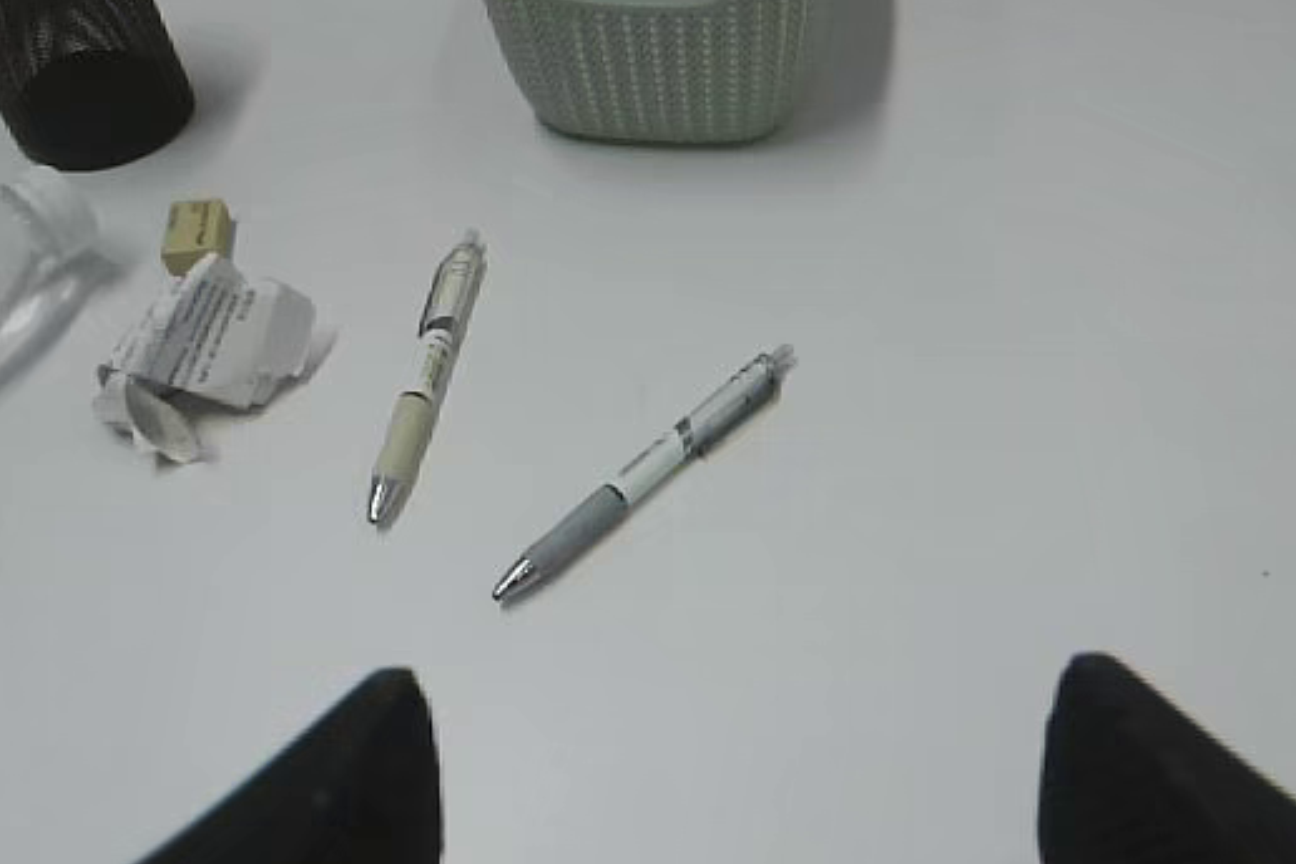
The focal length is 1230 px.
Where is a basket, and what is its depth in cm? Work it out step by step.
Pixel: (634, 41)
Opposite edges: (501, 42), (822, 42)
Size in the image = 822 - 501 = 321 px
Real size ~ 13.1 cm
Distance = focal length * real size / size in the image = 1230 * 13.1 / 321 = 50.2 cm
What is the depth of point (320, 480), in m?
0.42
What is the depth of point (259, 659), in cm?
38.1
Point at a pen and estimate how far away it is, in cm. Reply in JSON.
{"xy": [757, 383], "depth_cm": 43.9}
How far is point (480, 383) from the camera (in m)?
0.45
